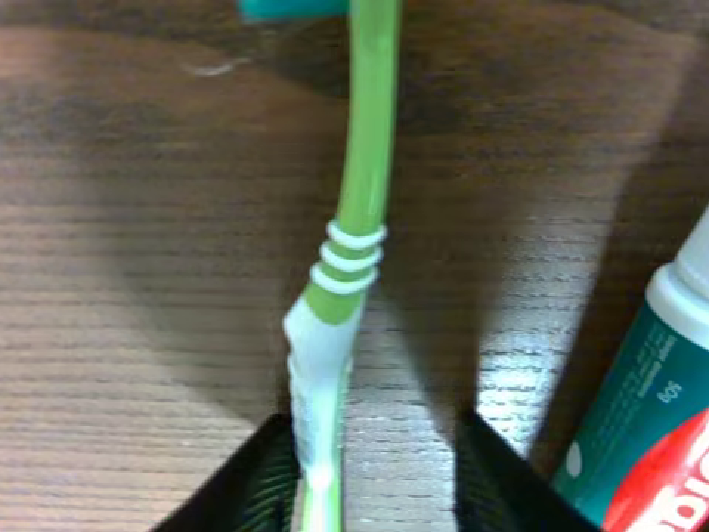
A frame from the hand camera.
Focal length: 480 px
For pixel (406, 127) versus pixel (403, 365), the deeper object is pixel (403, 365).
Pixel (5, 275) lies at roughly 8.4 centimeters from the camera.
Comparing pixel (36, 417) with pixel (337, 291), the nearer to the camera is pixel (337, 291).
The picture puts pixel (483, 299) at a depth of 8.1 centimeters.
